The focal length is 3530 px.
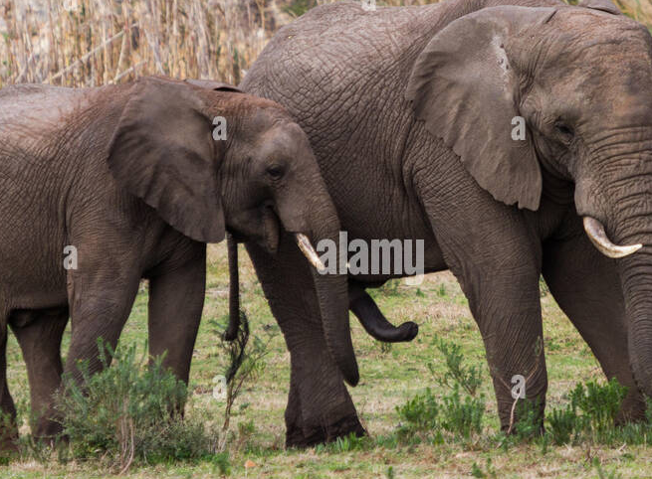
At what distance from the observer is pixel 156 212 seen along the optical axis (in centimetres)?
2069

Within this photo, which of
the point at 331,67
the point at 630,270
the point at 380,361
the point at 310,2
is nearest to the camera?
the point at 630,270

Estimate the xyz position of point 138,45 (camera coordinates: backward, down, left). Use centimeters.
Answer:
(-4891, -269, 259)

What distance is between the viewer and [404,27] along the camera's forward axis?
21962mm

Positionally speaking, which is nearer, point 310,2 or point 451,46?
point 451,46

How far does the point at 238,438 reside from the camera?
21505 mm

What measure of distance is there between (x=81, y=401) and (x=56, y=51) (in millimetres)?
28911

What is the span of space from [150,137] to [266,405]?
5321 mm

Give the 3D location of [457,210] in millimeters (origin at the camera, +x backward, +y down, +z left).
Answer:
(-20327, -169, -757)

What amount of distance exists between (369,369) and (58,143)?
260 inches

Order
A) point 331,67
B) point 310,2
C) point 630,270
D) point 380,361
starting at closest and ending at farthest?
1. point 630,270
2. point 331,67
3. point 380,361
4. point 310,2

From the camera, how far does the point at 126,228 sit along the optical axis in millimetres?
20677

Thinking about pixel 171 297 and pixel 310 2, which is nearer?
pixel 171 297

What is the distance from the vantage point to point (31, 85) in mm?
23503

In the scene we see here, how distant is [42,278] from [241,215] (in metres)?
1.55

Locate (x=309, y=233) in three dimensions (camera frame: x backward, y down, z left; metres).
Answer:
(-20.59, -0.04, 0.10)

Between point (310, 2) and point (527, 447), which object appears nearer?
point (527, 447)

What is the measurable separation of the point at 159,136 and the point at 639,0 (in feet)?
97.2

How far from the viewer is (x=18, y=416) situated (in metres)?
22.4

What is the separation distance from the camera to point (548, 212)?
2024 cm

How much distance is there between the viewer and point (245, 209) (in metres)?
20.9

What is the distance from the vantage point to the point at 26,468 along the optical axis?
19.0 metres

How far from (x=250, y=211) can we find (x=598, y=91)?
2.97 metres
